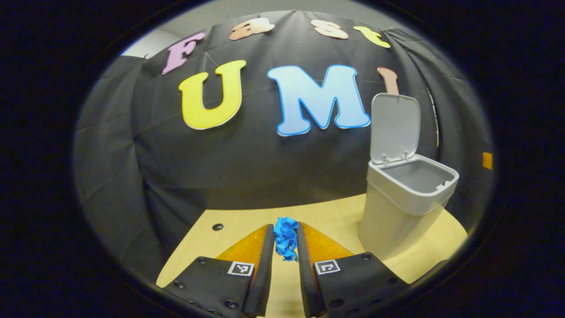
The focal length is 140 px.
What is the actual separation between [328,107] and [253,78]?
35.6cm

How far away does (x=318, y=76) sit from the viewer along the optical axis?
49.8 centimetres

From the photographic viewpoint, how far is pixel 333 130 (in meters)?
0.568

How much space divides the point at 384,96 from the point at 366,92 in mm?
356

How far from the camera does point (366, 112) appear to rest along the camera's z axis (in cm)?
54.7

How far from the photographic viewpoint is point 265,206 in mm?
695

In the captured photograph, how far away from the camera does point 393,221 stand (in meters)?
0.192

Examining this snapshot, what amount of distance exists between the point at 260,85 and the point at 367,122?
1.694 feet

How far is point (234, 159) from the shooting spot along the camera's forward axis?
60.9cm

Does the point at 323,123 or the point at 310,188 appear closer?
the point at 323,123

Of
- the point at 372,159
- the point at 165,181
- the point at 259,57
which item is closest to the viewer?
the point at 372,159

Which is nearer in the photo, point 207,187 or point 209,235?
point 209,235

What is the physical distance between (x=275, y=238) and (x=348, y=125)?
0.588 metres

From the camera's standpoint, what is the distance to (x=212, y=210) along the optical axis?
2.312 ft

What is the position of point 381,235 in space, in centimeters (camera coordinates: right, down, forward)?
(24.7, 20.7, 24.0)

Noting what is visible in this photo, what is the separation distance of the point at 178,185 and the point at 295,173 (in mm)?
661

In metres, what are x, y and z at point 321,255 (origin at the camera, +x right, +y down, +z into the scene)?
(0.027, 0.072, 0.073)

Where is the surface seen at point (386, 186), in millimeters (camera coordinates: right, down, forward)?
(209, 55, 224)

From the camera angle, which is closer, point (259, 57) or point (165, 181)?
point (259, 57)

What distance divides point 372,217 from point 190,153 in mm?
786

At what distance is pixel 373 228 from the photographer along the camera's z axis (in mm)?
286

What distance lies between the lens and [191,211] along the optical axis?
702 millimetres

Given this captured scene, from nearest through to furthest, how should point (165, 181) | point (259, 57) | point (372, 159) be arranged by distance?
point (372, 159)
point (259, 57)
point (165, 181)
